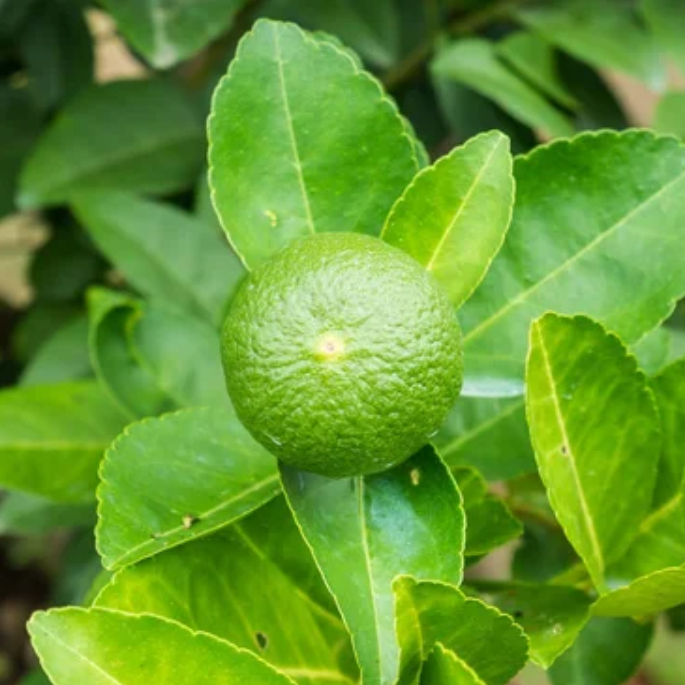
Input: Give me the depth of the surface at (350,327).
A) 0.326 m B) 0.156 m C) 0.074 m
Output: A) 0.326 m
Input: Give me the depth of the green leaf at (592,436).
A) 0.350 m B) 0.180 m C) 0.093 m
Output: A) 0.350 m
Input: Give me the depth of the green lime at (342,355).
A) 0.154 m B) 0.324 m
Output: B) 0.324 m
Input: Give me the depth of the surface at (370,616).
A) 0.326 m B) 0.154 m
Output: A) 0.326 m
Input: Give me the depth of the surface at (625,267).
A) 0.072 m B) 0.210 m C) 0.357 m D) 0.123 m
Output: C) 0.357 m
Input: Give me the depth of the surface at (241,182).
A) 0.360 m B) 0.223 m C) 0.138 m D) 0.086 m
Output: A) 0.360 m
